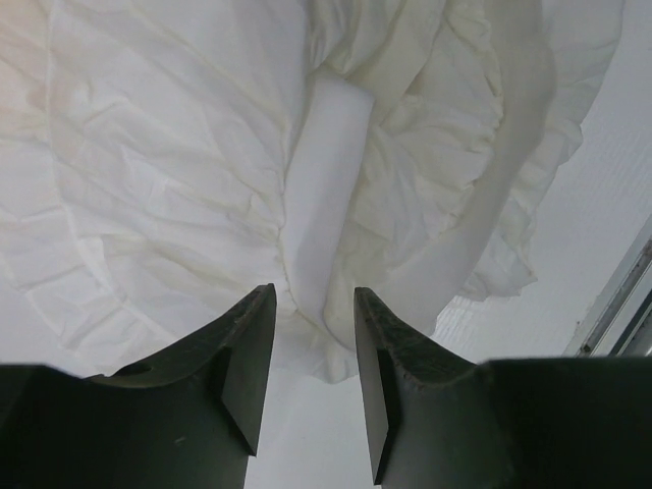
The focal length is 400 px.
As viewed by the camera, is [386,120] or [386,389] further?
[386,120]

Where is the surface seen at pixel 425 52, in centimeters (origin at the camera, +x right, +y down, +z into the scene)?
(5.3, -10.9, 21.8)

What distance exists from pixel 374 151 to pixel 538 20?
0.122 metres

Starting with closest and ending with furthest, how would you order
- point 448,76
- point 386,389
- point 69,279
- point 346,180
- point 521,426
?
point 521,426 < point 386,389 < point 346,180 < point 448,76 < point 69,279

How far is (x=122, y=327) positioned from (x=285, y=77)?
21.5cm

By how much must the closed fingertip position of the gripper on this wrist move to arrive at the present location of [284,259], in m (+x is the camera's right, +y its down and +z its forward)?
(-0.014, -0.012, 0.028)

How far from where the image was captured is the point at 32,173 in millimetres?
268

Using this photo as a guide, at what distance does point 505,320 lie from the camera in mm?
254

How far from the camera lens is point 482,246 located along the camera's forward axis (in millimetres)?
209

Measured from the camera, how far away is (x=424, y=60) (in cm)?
21.9

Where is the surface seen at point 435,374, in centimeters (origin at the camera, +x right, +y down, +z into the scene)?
(1.9, 2.2, 7.0)

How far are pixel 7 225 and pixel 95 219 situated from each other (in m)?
0.076

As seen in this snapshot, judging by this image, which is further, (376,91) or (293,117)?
(376,91)

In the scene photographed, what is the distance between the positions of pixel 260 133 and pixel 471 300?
0.550 feet

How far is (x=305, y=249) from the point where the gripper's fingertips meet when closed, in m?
0.026

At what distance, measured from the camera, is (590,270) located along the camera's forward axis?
0.802ft

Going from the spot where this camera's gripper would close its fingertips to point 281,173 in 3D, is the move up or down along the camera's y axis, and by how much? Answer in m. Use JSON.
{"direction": "up", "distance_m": 0.049}

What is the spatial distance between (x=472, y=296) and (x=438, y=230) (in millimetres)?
64

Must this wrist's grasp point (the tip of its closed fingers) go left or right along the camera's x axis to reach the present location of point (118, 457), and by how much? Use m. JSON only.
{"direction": "left", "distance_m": 0.020}

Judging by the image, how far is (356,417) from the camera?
27.5cm

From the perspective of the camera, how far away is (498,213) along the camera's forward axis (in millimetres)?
215

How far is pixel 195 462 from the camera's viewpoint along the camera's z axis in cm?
6.9

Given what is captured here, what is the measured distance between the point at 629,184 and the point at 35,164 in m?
0.379

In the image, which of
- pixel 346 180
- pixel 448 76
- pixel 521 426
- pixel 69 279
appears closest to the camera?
pixel 521 426

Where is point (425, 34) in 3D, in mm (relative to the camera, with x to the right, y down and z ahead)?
(53, -119, 218)

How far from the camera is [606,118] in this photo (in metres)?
0.230
